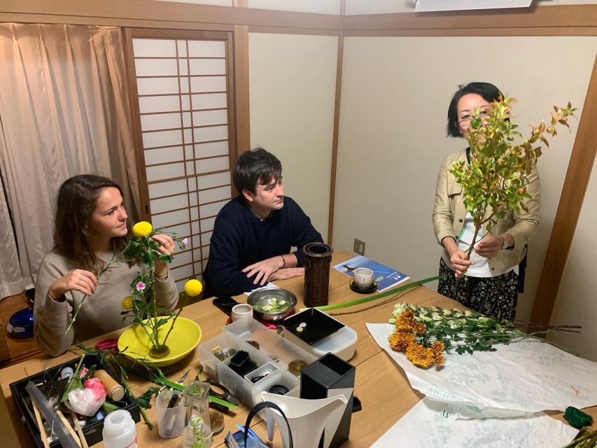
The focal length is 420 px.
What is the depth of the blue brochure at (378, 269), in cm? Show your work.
Endpoints: (333, 266), (409, 278)
Real span ≈ 37.1 cm
Span in pixels = √((409 − 333)² + (278 − 266)²) = 77 px
Distance = focal length × real span ÷ span in pixels = 420 × 37.1 ÷ 77 = 202.4 cm
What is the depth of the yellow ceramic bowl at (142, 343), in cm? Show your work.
Endpoints: (118, 349), (201, 332)
Real span ≈ 28.3 cm
Span in pixels = √((201 − 118)² + (349 − 332)²) = 85 px
Distance = focal length × real span ÷ span in pixels = 420 × 28.3 ÷ 85 = 139.8 cm
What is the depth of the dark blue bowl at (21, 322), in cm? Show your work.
Endpoints: (23, 308), (22, 338)
Real span ≈ 19.7 cm
Span in pixels = √((23 − 22)² + (338 − 308)²) = 30 px
Distance = focal length × real span ÷ span in pixels = 420 × 19.7 ÷ 30 = 275.8 cm
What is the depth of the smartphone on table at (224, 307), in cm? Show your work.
Endpoints: (213, 300), (231, 313)
Real span ≈ 9.1 cm
Span in pixels = √((231 − 213)² + (313 − 300)²) = 22 px
Distance = focal length × real span ÷ span in pixels = 420 × 9.1 ÷ 22 = 173.7 cm
